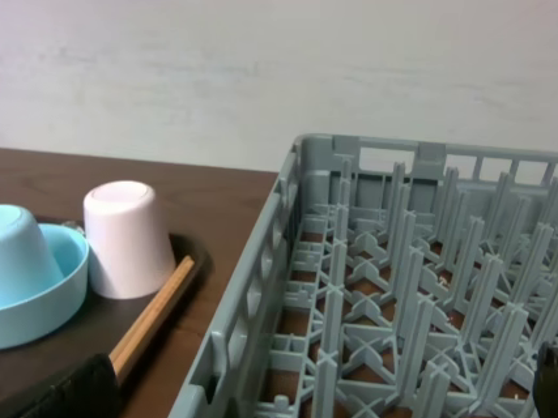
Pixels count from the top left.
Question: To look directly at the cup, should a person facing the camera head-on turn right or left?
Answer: right

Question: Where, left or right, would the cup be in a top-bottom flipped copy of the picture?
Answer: left

